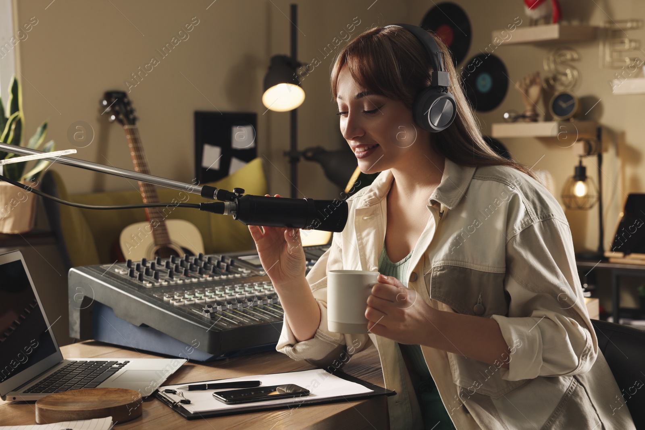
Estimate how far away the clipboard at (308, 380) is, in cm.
95.1
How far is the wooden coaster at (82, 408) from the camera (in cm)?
87.5
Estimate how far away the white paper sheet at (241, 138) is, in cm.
360.2
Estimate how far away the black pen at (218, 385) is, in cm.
102.4
